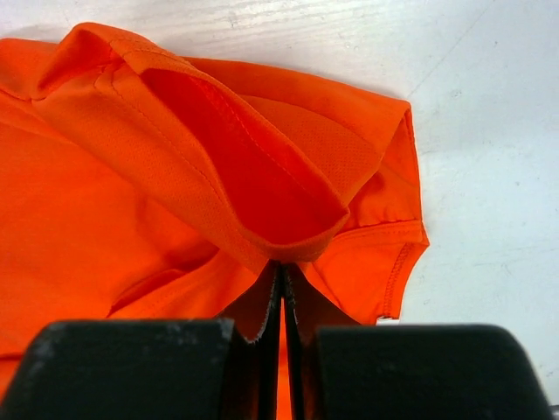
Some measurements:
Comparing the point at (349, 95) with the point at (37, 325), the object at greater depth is the point at (37, 325).
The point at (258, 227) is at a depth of 161 mm.
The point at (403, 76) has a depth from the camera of 194 mm.
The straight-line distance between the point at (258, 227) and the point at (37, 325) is 202 mm.
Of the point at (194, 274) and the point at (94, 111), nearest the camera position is the point at (94, 111).
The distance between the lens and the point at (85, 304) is 240 mm.
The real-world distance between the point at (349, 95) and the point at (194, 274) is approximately 147 mm.
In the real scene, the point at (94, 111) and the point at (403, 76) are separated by 163 mm, point to point.
